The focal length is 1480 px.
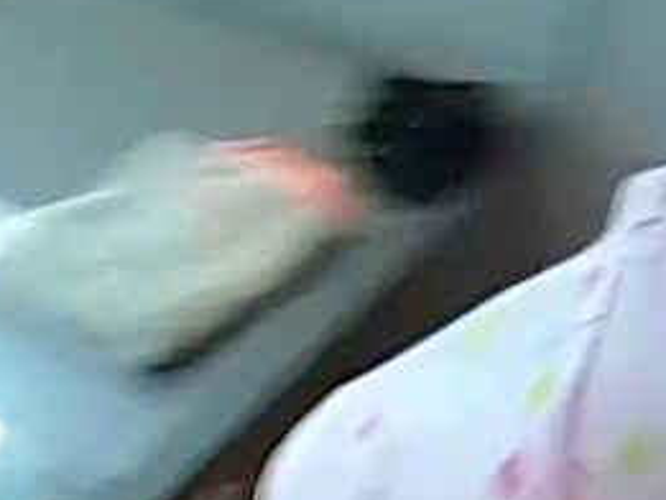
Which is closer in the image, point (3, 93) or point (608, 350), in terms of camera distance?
point (608, 350)

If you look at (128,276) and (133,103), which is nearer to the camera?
(128,276)

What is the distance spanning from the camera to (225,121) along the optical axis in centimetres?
148.9

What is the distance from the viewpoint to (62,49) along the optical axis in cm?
134.3

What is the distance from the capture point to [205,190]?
3.364 ft

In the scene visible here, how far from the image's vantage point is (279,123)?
154.1 centimetres

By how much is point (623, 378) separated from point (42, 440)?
744mm

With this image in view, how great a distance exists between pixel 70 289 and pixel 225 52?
0.49 metres

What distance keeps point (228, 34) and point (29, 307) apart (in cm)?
50.1

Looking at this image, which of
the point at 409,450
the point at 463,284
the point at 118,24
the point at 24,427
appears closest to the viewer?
the point at 409,450

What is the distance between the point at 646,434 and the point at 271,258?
79.7 cm

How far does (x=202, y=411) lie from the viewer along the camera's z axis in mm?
966

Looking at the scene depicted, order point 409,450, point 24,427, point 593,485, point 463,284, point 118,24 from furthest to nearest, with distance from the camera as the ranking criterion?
point 118,24
point 463,284
point 24,427
point 409,450
point 593,485

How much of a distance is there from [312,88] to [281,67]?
0.201ft

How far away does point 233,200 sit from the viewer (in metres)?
1.02

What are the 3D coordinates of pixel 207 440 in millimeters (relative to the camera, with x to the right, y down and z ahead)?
(-81, 122, 955)

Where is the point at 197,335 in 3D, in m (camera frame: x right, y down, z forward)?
(-0.091, 0.057, 0.992)

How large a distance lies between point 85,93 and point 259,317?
466 millimetres

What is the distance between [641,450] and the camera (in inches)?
8.82

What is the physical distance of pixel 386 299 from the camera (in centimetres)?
102.5

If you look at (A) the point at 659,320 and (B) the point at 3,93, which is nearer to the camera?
(A) the point at 659,320

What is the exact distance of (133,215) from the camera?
101.7 cm

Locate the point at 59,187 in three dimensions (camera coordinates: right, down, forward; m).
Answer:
(-0.270, -0.062, 1.452)
